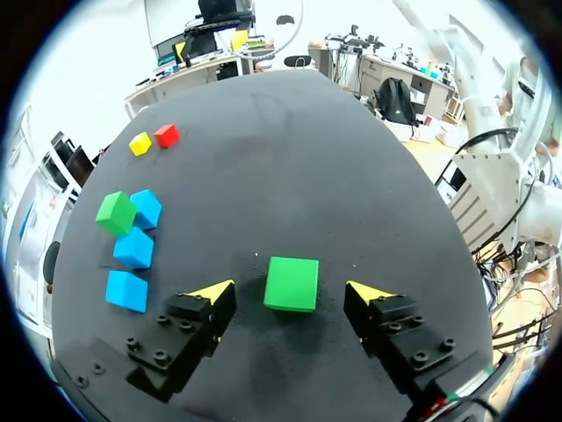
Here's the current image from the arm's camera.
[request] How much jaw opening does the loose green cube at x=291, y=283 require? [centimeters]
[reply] 3.0 cm
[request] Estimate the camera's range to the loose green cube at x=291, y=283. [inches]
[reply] 4.0 in
